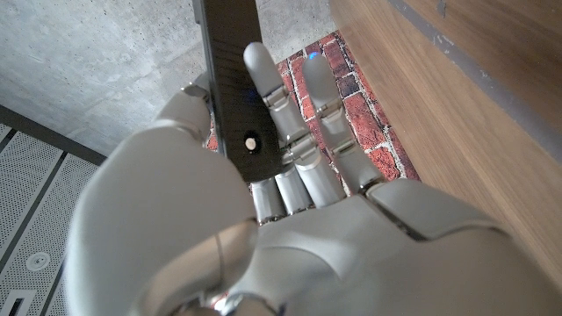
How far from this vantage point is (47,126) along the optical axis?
1.043 meters

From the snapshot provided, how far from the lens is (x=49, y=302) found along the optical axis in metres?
0.862

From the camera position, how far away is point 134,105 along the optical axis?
100.4 centimetres

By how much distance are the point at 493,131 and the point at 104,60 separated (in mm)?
1195

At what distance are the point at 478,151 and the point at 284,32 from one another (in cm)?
79.4

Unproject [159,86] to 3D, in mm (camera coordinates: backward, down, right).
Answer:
(-934, -338, -561)

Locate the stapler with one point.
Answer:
[235, 88]

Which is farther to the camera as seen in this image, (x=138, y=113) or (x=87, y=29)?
(x=138, y=113)

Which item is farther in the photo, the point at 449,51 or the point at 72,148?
the point at 72,148

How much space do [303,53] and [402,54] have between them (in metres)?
0.523

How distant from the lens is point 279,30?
81.3 cm

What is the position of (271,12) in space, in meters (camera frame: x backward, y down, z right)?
(-0.765, -0.542, -0.020)

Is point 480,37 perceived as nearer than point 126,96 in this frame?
Yes

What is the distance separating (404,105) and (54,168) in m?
1.555

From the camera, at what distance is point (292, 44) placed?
2.820 ft

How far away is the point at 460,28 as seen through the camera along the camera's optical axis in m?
0.206

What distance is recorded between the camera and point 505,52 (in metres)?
0.168

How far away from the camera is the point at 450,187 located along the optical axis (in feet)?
1.023
